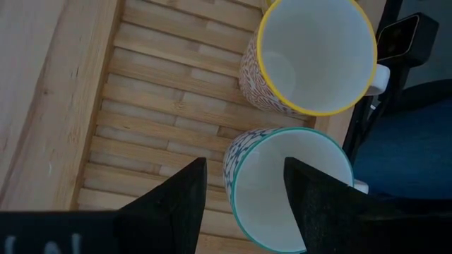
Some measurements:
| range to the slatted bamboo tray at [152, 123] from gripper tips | 160 millimetres. |
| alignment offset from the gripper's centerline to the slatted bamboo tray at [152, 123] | Left by 89 millimetres, down by 21 millimetres. |
